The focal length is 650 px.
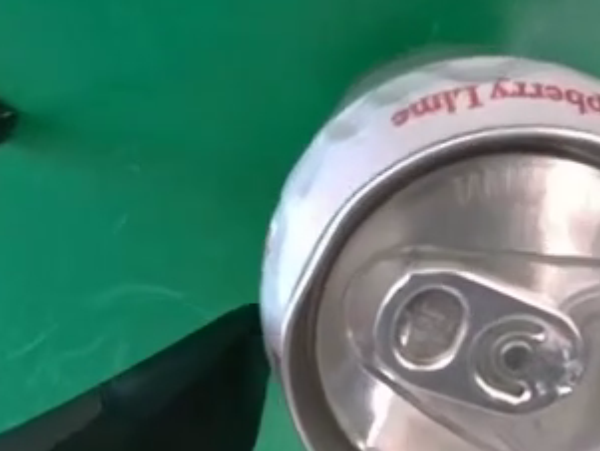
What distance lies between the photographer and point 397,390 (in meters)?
0.086

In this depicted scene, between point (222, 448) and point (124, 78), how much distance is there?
5.30 inches

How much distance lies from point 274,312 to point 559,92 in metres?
0.047

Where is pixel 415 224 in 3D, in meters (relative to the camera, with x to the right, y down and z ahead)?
(0.015, 0.000, 0.081)

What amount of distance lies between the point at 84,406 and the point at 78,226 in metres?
0.144

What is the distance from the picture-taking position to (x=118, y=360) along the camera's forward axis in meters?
0.221

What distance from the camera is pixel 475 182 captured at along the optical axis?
78mm

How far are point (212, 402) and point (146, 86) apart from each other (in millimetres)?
131

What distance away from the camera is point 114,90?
0.196 metres

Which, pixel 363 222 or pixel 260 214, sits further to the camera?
pixel 260 214

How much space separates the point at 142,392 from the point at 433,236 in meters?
0.039

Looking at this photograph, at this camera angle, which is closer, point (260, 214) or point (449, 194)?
point (449, 194)

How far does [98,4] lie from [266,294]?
5.18 inches

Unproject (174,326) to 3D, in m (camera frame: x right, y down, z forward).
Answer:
(-0.038, 0.032, 0.215)

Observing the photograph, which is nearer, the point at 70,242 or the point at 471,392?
the point at 471,392

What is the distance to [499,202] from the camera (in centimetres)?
7.8

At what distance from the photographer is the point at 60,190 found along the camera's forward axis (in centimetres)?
20.7

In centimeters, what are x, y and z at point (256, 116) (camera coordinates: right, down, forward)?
(-1.2, -3.2, 19.2)

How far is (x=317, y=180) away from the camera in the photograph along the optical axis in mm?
87

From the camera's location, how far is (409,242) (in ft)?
0.268

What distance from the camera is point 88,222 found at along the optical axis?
20.9 cm
